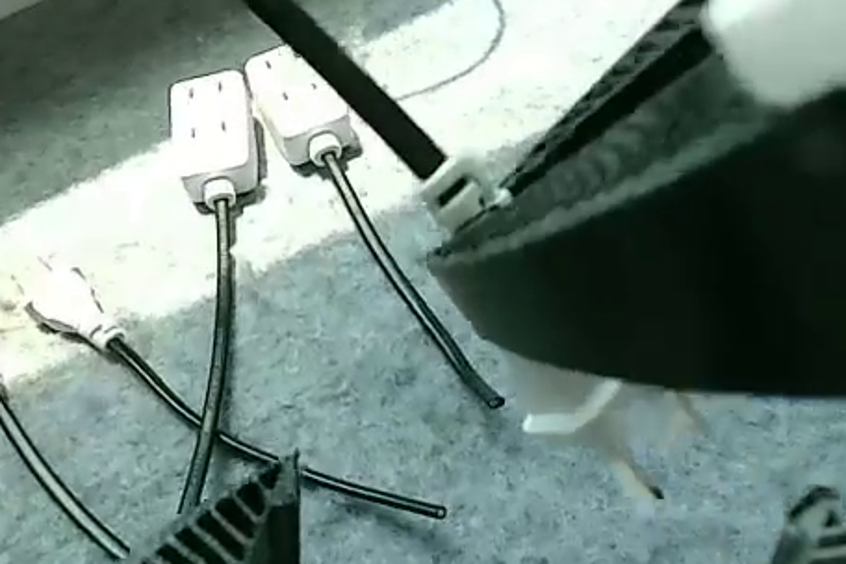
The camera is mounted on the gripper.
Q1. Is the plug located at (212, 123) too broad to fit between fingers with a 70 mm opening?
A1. No.

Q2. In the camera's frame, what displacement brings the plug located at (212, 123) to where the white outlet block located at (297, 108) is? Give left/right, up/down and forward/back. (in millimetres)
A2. 33 mm right; 5 mm up; 3 mm back.

